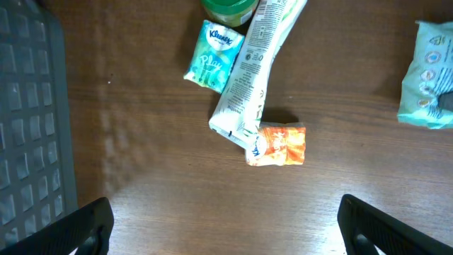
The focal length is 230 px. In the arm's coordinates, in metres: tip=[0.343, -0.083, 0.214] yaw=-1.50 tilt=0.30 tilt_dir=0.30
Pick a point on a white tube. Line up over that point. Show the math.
White tube: at (235, 120)
Spot straight below the gripper: (237, 131)
Offset right in the picture ≈ -0.003 m
Offset up in the picture ≈ 0.013 m
Picture right, in the arm's axes = (cos(yaw), sin(yaw)) = (cos(-1.50), sin(-1.50)) = (0.071, -0.997)
Picture up, in the arm's axes = (-sin(yaw), cos(yaw)) = (0.997, 0.071)
Move = offset right * picture right + offset up * picture up = -0.003 * (0.071, -0.997) + 0.013 * (0.997, 0.071) = (0.013, 0.004) m
New position = tip + move = (0.343, -0.083) + (0.013, 0.004) = (0.356, -0.079) m
Length of the move = sqrt(0.013^2 + 0.004^2) = 0.014 m
Lined up before moving (within 0.02 m)? 0.014 < 0.02, so yes
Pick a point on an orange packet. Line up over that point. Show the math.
Orange packet: at (277, 149)
Spot straight below the gripper: (237, 131)
Offset right in the picture ≈ 0.051 m
Offset up in the picture ≈ -0.025 m
Picture right, in the arm's axes = (cos(yaw), sin(yaw)) = (cos(-1.50), sin(-1.50)) = (0.071, -0.997)
Picture up, in the arm's axes = (-sin(yaw), cos(yaw)) = (0.997, 0.071)
Move = offset right * picture right + offset up * picture up = 0.051 * (0.071, -0.997) + (-0.025) * (0.997, 0.071) = (-0.021, -0.053) m
New position = tip + move = (0.343, -0.083) + (-0.021, -0.053) = (0.322, -0.136) m
Length of the move = sqrt((-0.021)^2 + (-0.053)^2) = 0.057 m
Lined up before moving (within 0.02 m)? 0.057 >= 0.02, so no
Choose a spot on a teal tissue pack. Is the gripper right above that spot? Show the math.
Teal tissue pack: at (219, 43)
Spot straight below the gripper: (237, 131)
Offset right in the picture ≈ -0.023 m
Offset up in the picture ≈ 0.103 m
Picture right, in the arm's axes = (cos(yaw), sin(yaw)) = (cos(-1.50), sin(-1.50)) = (0.071, -0.997)
Picture up, in the arm's axes = (-sin(yaw), cos(yaw)) = (0.997, 0.071)
Move = offset right * picture right + offset up * picture up = -0.023 * (0.071, -0.997) + 0.103 * (0.997, 0.071) = (0.101, 0.030) m
New position = tip + move = (0.343, -0.083) + (0.101, 0.030) = (0.444, -0.053) m
Length of the move = sqrt(0.101^2 + 0.030^2) = 0.105 m
Lined up (within 0.02 m)? 0.105 >= 0.02, so no
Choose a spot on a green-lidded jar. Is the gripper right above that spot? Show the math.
Green-lidded jar: at (231, 11)
Spot straight below the gripper: (237, 131)
Offset right in the picture ≈ -0.007 m
Offset up in the picture ≈ 0.126 m
Picture right, in the arm's axes = (cos(yaw), sin(yaw)) = (cos(-1.50), sin(-1.50)) = (0.071, -0.997)
Picture up, in the arm's axes = (-sin(yaw), cos(yaw)) = (0.997, 0.071)
Move = offset right * picture right + offset up * picture up = -0.007 * (0.071, -0.997) + 0.126 * (0.997, 0.071) = (0.125, 0.016) m
New position = tip + move = (0.343, -0.083) + (0.125, 0.016) = (0.468, -0.067) m
Length of the move = sqrt(0.125^2 + 0.016^2) = 0.126 m
Lined up (within 0.02 m)? 0.126 >= 0.02, so no
